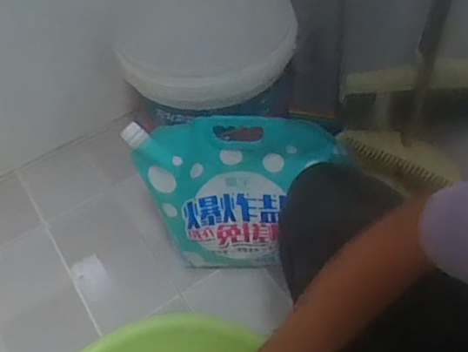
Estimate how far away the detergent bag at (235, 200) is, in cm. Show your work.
Edges: (132, 158), (346, 158)
Physical size ≈ 34.0 cm
Apparent size = 346 − 132 = 214 px
Focal length ≈ 490 px
Depth = focal length × physical size / apparent size = 490 × 34.0 / 214 = 77.9 cm
